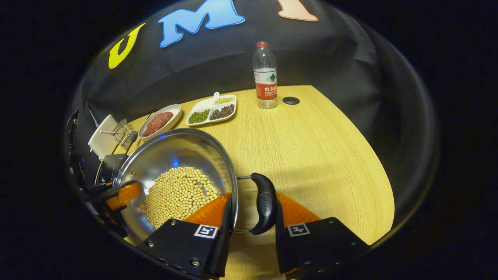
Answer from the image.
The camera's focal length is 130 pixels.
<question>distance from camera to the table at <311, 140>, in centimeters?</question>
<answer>The camera is 23.7 centimeters from the table at <311, 140>.</answer>
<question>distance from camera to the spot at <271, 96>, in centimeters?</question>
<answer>The camera is 31.7 centimeters from the spot at <271, 96>.</answer>
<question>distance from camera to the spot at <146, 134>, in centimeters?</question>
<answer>The camera is 34.1 centimeters from the spot at <146, 134>.</answer>
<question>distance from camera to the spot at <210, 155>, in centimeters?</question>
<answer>The camera is 19.7 centimeters from the spot at <210, 155>.</answer>
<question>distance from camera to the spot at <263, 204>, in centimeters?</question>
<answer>The camera is 10.3 centimeters from the spot at <263, 204>.</answer>
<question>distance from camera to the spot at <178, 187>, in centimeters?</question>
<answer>The camera is 19.1 centimeters from the spot at <178, 187>.</answer>
